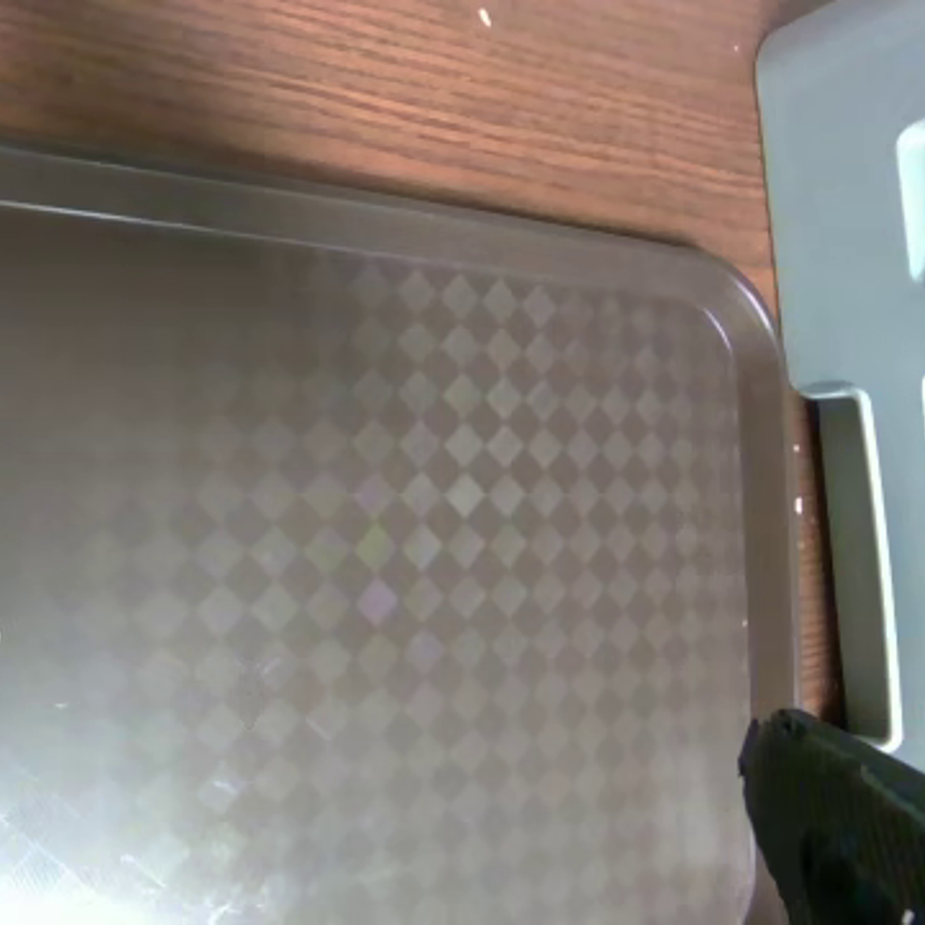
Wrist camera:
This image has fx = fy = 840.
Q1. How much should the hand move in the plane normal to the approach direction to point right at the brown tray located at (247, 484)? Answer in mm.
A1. 33 millimeters left / 50 millimeters down

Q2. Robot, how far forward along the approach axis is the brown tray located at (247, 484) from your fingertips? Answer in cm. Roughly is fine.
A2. 16 centimeters

